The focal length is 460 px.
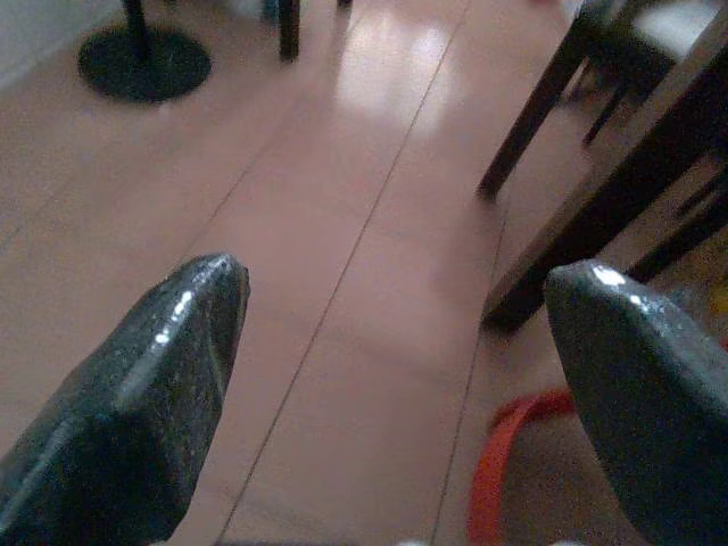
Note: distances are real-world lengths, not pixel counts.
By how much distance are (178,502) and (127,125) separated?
119.9 centimetres

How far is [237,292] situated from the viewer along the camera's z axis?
3.68 inches

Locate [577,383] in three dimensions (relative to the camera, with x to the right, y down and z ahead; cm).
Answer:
(4.1, 2.3, 8.9)

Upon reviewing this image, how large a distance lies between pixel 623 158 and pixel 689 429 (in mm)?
543

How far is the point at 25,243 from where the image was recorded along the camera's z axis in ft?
2.81

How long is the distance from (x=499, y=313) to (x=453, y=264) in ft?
0.60

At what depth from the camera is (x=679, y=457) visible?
63mm

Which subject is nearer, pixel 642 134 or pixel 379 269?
pixel 642 134

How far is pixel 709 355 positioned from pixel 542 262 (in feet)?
2.23

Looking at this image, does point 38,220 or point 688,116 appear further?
point 38,220

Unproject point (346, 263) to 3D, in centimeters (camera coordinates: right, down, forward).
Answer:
(-3.8, -0.6, 95.7)

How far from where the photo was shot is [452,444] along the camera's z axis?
0.79 metres

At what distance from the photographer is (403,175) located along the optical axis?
3.764ft

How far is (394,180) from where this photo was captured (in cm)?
112.9

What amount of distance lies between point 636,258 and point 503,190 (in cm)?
35.0

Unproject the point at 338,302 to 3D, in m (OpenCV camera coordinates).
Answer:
(-0.051, 0.069, 0.904)

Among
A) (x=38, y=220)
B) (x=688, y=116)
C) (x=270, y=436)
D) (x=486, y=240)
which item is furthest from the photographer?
(x=486, y=240)

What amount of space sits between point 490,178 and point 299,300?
21.79 inches

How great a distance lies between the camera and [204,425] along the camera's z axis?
7.6cm

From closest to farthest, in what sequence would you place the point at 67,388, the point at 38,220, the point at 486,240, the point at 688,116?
the point at 67,388 → the point at 688,116 → the point at 38,220 → the point at 486,240

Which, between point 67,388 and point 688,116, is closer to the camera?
point 67,388

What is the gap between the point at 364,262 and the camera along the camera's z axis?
0.97 metres

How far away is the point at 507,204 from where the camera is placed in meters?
1.15
